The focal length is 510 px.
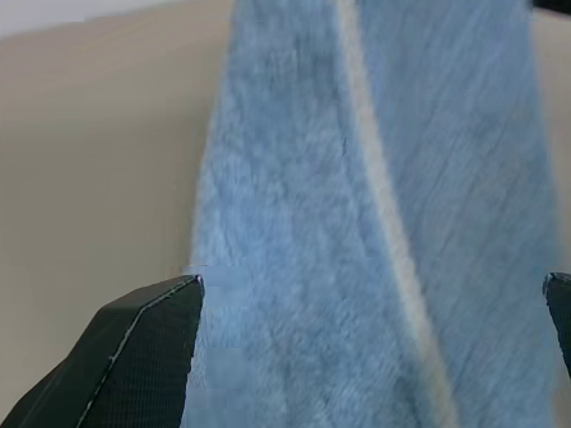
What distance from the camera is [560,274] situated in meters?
0.095

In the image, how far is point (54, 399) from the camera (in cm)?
6.2

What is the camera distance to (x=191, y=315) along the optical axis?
0.098 m

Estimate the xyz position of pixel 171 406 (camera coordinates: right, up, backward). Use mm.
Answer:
(-19, -33, -86)

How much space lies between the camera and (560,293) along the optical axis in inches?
3.64

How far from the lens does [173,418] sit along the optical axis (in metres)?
0.087

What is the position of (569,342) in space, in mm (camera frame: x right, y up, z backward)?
(54, -24, -89)

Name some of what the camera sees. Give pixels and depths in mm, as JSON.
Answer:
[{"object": "hanging cloth", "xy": [368, 322], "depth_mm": 157}]

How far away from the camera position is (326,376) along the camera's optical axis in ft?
0.494

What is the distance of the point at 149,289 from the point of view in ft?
0.310

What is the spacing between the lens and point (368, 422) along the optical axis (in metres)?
0.141
